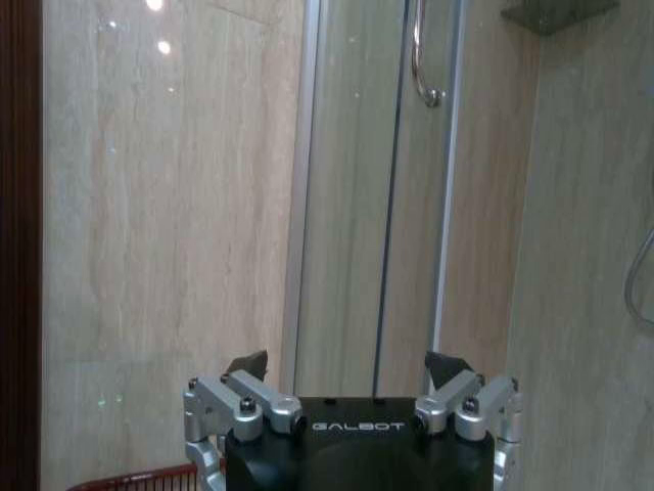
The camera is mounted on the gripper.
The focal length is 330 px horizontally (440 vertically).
[request] Work out which of point 384,439 and point 46,210 is closer to the camera.
[reply] point 384,439
[request] Work out which of point 637,159 and point 175,325 is closer to the camera.
[reply] point 175,325
[request] Work out which of point 308,50 and point 438,371 is closer to the camera.
[reply] point 438,371
[request] Estimate the camera's range to point 294,249. Answer in inches.
[reply] 33.2
